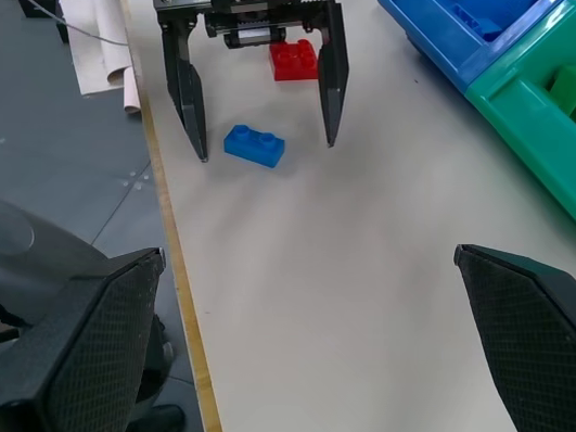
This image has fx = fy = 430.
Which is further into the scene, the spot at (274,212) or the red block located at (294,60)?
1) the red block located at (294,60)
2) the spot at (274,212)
1)
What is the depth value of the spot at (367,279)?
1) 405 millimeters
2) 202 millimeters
2)
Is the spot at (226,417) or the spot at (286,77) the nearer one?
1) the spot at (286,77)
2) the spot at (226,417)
2)
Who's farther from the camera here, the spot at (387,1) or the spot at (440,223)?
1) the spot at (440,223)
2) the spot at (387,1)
2)
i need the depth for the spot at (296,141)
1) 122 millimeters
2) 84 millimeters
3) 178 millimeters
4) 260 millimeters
4)
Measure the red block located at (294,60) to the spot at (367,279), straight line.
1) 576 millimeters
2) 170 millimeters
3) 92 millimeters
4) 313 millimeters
2)
